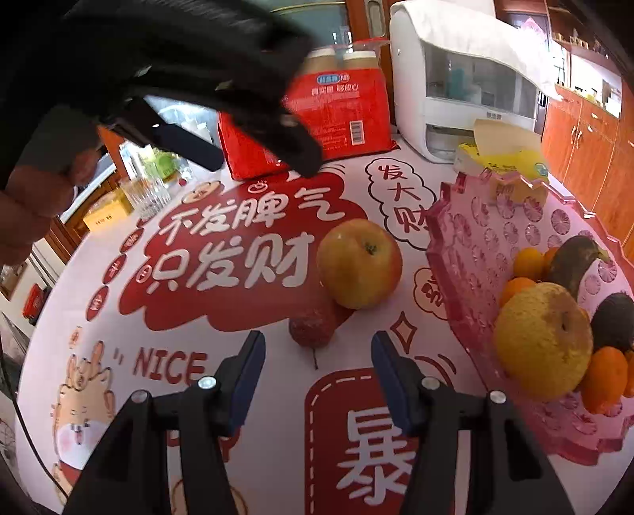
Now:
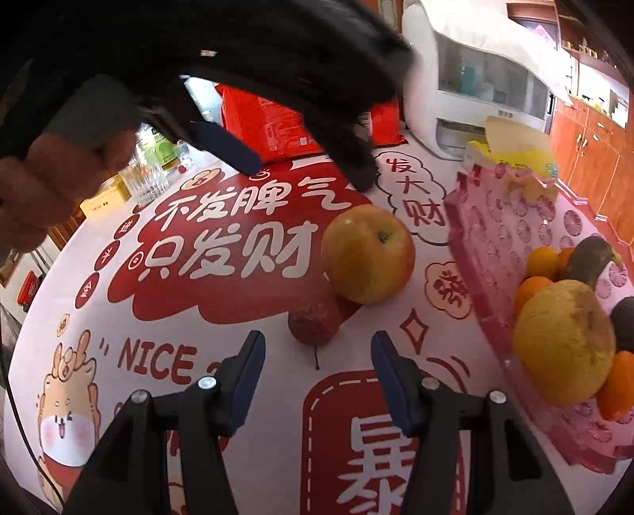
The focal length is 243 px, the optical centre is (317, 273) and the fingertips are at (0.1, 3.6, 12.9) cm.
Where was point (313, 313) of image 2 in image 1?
[311, 320]
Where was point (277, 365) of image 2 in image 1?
[278, 366]
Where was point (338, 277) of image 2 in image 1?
[333, 286]
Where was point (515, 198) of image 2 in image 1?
[501, 202]
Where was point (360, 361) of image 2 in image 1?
[354, 361]
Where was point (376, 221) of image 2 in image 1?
[365, 234]
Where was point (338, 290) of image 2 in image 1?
[333, 297]
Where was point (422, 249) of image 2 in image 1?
[411, 256]
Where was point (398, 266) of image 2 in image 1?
[387, 274]
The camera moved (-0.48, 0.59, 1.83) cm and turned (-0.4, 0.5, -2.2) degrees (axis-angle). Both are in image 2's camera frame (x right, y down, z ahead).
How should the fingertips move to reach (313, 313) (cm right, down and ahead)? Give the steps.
In image 1: (311, 320)
Lens distortion: small
With the camera's turn undone = (311, 320) rotated by (0.4, -0.5, 2.2) degrees = (307, 318)
Parallax in x = 307 - 313 = -6 px, too small to triangulate
Estimated depth ≈ 14.1 cm
Right of the camera = (x - centre x) · depth / focal length = (313 - 317) · 14.1 / 243 = -0.2 cm
Down from the camera = (y - centre y) · depth / focal length = (313 - 273) · 14.1 / 243 = 2.3 cm
Offset = (right, down, depth) - fingertips = (-0.2, 2.3, 14.1) - (0.1, 3.6, 12.9) = (-0.3, -1.3, 1.2) cm
Between the fingers? maybe
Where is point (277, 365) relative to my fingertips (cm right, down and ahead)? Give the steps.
In image 1: (278, 366)
Lens distortion: small
With the camera's turn undone = (278, 366) rotated by (0.4, -0.5, 2.2) degrees = (272, 363)
Parallax in x = 272 - 277 = -5 px, too small to triangulate
Estimated depth ≈ 15.1 cm
Right of the camera ≈ -2.7 cm
Down from the camera ≈ 6.1 cm
Offset = (right, down, depth) - fingertips = (-2.7, 6.1, 15.1) - (0.1, 3.6, 12.9) = (-2.8, 2.5, 2.2) cm
Between the fingers? no
